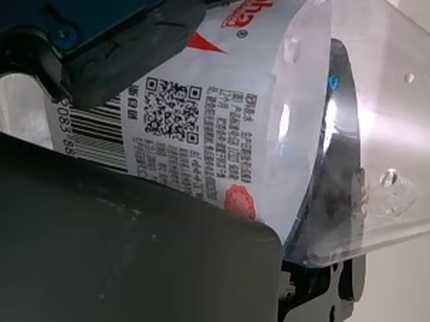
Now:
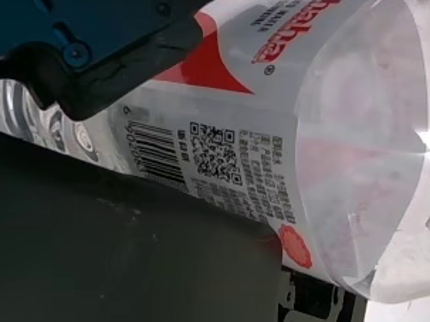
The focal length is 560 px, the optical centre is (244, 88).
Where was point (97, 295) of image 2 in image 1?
on the gripper
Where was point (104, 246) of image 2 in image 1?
on the gripper
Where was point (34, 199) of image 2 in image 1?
on the gripper
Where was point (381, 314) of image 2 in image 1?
hidden
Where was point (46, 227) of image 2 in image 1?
on the gripper
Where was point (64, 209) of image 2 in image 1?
on the gripper
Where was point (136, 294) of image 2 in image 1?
on the gripper
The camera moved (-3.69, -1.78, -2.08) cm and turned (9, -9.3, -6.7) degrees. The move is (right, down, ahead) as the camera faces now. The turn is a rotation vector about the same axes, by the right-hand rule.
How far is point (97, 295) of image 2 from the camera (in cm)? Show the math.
Match in image 1: it moves with the camera, so can't triangulate
Depth by eye: about 6.5 cm
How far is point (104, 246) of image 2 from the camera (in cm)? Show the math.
Match in image 1: it moves with the camera, so can't triangulate
Depth by eye: about 6.6 cm
